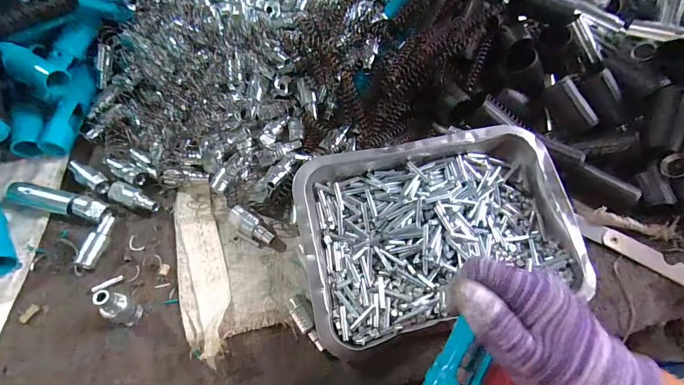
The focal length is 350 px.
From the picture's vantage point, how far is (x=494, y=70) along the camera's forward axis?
39.2cm

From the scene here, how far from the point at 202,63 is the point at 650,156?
1.605 ft

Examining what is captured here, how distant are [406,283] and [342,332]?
0.072 meters

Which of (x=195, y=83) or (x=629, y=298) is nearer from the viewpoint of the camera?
(x=629, y=298)

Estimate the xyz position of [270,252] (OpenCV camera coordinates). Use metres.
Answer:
(-0.071, 0.060, 0.351)

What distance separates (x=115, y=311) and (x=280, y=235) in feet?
0.504

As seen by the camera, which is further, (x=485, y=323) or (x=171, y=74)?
(x=171, y=74)

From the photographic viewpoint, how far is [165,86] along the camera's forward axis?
0.402m

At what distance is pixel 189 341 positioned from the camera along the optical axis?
1.012ft

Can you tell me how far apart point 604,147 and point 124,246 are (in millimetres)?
503

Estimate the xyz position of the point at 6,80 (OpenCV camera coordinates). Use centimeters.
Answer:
(-38.1, -12.8, 39.9)

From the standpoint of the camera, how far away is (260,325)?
31.5cm

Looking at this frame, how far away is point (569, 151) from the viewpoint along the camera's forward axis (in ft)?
1.182

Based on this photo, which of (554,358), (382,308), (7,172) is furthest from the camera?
(7,172)

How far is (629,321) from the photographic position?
1.091 feet

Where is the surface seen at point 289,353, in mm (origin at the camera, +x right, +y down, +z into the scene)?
(-46, 141, 310)

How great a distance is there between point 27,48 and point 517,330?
0.552m

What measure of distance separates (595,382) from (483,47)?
33.5 cm

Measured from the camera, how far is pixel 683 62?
0.355m

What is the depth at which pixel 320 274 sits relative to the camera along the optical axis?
305 mm

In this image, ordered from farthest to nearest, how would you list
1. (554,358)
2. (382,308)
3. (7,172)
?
1. (7,172)
2. (382,308)
3. (554,358)

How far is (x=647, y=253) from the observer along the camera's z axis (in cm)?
35.1

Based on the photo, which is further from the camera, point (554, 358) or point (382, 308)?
point (382, 308)
